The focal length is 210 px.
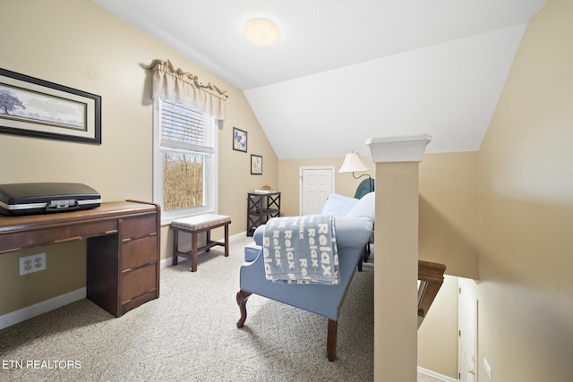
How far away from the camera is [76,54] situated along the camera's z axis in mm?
1739

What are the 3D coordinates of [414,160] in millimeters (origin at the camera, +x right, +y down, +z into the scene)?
(473, -113, 762)

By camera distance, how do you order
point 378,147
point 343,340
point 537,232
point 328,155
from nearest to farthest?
1. point 378,147
2. point 343,340
3. point 537,232
4. point 328,155

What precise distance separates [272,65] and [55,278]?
322 cm

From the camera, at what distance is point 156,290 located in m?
1.81

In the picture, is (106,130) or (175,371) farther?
(106,130)

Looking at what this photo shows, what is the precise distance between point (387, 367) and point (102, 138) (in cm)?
268

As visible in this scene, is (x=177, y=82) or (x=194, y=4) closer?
(x=194, y=4)

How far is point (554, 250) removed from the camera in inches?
59.1

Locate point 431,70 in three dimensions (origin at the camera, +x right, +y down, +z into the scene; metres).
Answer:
(1.82, -1.51, 2.57)

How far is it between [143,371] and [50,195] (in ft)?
4.03

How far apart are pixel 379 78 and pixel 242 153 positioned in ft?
7.85

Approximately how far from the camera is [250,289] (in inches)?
56.3

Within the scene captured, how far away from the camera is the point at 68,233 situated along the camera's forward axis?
51.3 inches

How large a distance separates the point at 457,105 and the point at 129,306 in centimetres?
424

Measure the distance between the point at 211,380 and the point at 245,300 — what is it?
0.45 meters

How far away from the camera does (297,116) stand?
12.5ft

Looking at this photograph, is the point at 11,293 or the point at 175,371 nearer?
the point at 175,371

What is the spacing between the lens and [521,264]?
1880 millimetres

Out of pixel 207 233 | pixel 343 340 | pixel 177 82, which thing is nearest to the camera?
pixel 343 340

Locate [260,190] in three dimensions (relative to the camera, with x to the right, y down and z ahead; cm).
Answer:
(-49, -2, 392)

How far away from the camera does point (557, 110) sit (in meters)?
1.54

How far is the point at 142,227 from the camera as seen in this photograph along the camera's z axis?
1.70 metres
